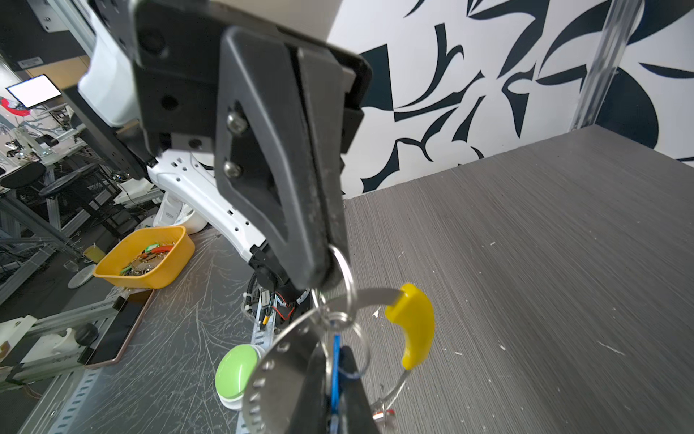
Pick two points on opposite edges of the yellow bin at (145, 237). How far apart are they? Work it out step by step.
True size: about 26.1 cm
Edges: (99, 262), (192, 255)
Size in pixels = sqrt((192 - 99)^2 + (262 - 255)^2) = 93 px
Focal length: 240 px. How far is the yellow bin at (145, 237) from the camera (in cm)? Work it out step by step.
Depth = focal length * true size / size in pixels = 240 * 26.1 / 93 = 67.4 cm
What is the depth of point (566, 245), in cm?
40.3
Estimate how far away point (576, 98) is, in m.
0.609
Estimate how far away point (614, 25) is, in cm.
51.0
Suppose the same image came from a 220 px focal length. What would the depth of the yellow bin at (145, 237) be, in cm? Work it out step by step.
Depth = focal length * true size / size in pixels = 220 * 26.1 / 93 = 61.7 cm
